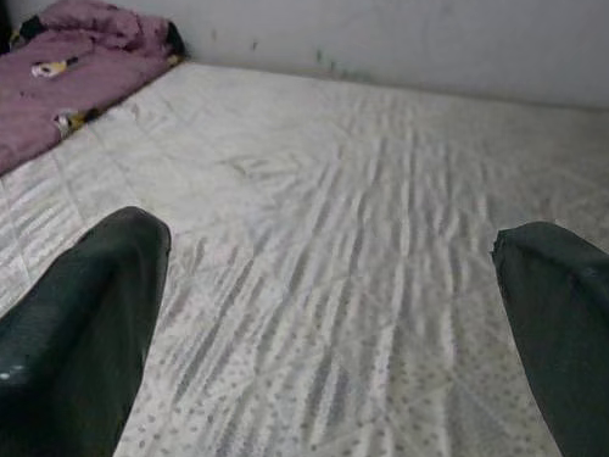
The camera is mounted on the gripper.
<question>How far off is the surface at [93, 116] from whoever took this picture, in inches?</question>
<answer>42.9</answer>
<question>Please determine whether the surface at [404, 196] is closer to the camera than the surface at [559, 258]. True or false?</question>
<answer>False</answer>
<question>Judging from the image, how far is the surface at [309, 113] from the surface at [45, 109], in inches?</question>
<answer>23.0</answer>
<question>How far is the surface at [196, 332] from me, looking through this camera, in inches?</question>
<answer>23.8</answer>
<question>Can you measure the surface at [334, 96] to the surface at [196, 332], in inches?</question>
<answer>32.6</answer>
<question>Quick check: how far is the surface at [404, 196] from the surface at [93, 116], in inches?</question>
<answer>27.9</answer>
